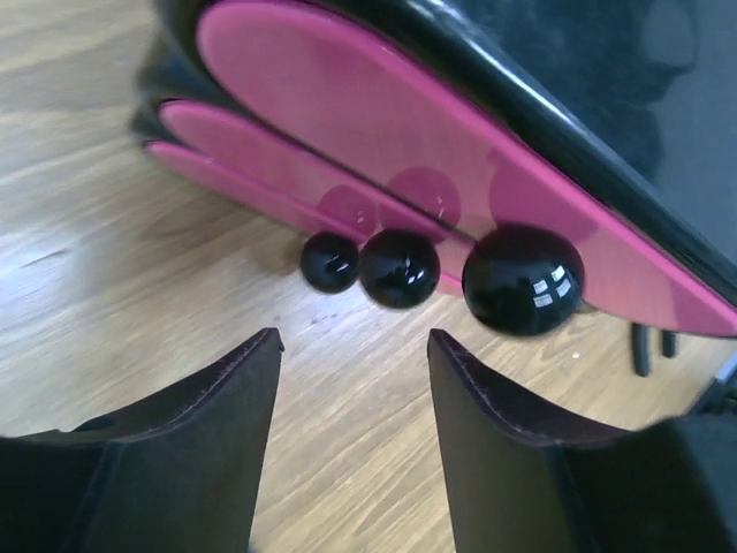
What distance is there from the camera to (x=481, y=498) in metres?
0.081

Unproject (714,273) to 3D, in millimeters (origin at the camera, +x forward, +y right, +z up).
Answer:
(100, 77, 2)

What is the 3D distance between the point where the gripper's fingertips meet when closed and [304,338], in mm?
109

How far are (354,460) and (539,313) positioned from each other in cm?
20.3

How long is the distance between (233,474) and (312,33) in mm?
90

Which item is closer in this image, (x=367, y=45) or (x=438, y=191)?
(x=367, y=45)

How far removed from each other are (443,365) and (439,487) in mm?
227

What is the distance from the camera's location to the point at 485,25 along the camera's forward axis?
0.064 m

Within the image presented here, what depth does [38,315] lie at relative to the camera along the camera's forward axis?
19.0 centimetres

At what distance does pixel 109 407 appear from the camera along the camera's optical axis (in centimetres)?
20.7

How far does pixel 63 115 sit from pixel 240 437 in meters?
0.167

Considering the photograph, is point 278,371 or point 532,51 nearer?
point 532,51

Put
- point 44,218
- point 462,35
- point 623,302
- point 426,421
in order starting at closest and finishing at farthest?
point 462,35 < point 623,302 < point 44,218 < point 426,421

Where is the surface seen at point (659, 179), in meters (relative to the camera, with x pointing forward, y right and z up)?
(0.085, 0.055, 0.020)

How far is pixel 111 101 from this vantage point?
7.72 inches

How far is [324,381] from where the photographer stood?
0.856ft

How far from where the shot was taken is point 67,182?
0.627 ft

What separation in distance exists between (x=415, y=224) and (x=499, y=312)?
4.5cm

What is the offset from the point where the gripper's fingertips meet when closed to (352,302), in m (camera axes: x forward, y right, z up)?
(0.117, -0.005, 0.007)

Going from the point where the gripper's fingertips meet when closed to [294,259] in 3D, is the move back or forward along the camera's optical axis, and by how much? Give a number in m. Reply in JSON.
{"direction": "forward", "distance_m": 0.096}

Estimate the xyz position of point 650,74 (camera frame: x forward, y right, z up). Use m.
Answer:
(0.082, 0.051, 0.038)

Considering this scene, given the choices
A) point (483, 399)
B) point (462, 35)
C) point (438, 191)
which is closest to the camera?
point (462, 35)

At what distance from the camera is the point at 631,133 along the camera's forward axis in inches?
3.14

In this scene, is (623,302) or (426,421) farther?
(426,421)

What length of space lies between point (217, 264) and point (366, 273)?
9.9 centimetres

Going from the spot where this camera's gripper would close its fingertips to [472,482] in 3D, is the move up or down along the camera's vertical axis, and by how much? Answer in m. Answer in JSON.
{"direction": "down", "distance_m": 0.021}

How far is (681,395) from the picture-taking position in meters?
0.471
